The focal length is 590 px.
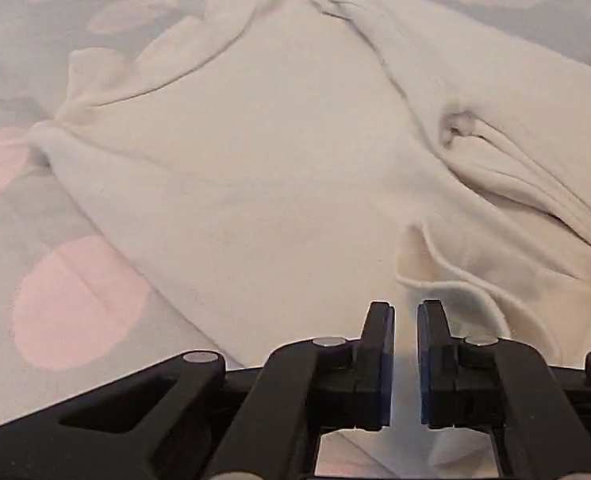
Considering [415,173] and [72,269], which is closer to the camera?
[415,173]

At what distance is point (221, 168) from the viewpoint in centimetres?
29.3

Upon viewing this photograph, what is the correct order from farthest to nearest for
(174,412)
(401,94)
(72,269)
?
1. (401,94)
2. (72,269)
3. (174,412)

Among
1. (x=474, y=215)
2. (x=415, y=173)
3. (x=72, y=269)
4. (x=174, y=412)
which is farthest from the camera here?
(x=72, y=269)

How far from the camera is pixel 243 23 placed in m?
0.379

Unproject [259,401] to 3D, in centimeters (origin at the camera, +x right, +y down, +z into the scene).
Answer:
(-0.6, 2.4, 8.7)

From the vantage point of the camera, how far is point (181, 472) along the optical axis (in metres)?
0.076

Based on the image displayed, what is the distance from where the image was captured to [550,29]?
32.3cm

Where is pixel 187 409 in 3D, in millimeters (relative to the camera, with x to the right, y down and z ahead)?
(-16, 25, 84)

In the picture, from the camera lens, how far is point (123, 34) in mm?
417

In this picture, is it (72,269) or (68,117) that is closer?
(72,269)

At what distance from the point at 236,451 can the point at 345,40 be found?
318 mm

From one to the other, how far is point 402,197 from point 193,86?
175mm

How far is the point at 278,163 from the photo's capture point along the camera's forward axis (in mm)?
287

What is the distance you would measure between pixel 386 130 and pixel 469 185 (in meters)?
0.068

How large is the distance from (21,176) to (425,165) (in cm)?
23.5

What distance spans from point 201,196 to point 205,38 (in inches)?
6.37

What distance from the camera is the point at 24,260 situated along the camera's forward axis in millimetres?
277

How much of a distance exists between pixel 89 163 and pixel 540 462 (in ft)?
0.869

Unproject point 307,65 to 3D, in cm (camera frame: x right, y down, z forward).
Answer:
(0.5, -10.2, 34.0)

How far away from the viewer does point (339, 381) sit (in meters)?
0.108

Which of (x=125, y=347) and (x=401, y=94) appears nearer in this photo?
(x=125, y=347)

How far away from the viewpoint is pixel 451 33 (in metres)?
0.306
